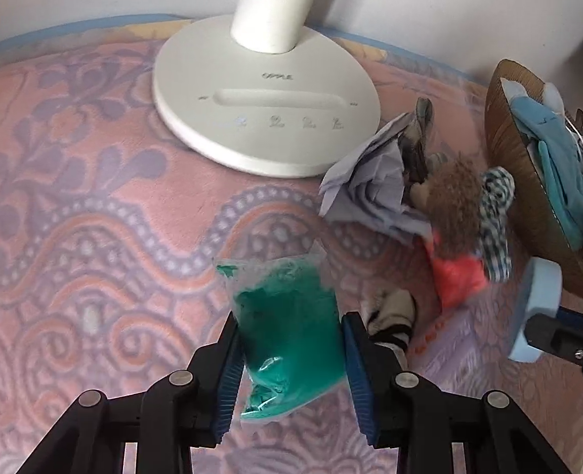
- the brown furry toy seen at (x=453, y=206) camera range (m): 0.149
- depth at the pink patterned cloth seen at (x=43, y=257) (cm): 11.6
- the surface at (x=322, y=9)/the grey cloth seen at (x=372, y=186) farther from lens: surface at (x=322, y=9)
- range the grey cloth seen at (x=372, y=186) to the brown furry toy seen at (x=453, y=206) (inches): 1.9
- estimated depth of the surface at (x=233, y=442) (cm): 12.0
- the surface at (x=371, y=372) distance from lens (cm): 8.1
